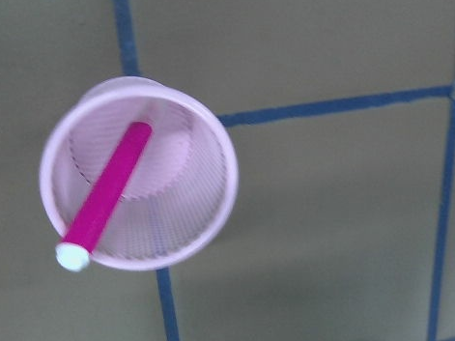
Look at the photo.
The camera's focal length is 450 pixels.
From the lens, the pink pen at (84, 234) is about 206mm away.
